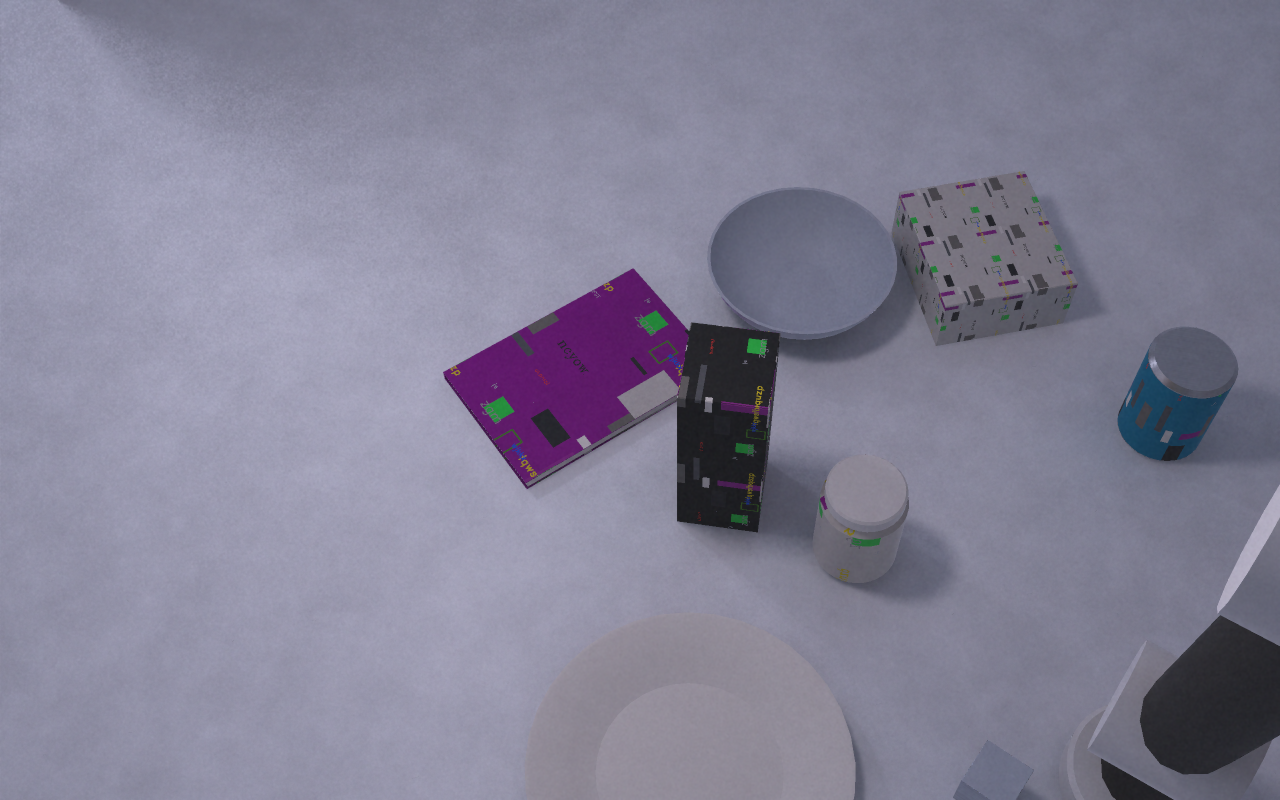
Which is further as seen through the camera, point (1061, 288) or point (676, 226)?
point (676, 226)

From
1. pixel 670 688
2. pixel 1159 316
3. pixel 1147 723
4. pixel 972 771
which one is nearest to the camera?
pixel 1147 723

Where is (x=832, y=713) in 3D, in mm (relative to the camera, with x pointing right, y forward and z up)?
(153, 1123, -248)

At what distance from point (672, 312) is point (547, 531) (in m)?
0.256

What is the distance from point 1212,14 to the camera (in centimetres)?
158.9

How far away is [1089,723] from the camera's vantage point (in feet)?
3.605

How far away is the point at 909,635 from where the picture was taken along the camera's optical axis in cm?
118.1

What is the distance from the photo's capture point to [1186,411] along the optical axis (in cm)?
119.7

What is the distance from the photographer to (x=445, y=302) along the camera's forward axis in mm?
1386

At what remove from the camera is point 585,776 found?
1114mm

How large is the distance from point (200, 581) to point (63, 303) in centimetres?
35.9

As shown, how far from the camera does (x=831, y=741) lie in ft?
3.651

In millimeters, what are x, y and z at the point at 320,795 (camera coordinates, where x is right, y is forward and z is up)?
(-252, 1116, -312)

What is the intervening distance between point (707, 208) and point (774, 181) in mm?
79

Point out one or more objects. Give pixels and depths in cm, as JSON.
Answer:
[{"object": "block", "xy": [993, 776], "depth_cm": 107.2}, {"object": "bowl", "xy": [802, 262], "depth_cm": 139.9}]

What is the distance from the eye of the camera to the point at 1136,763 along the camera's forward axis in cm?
98.3

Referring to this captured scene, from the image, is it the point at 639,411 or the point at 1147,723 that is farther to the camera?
the point at 639,411

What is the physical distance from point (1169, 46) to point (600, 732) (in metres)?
0.996
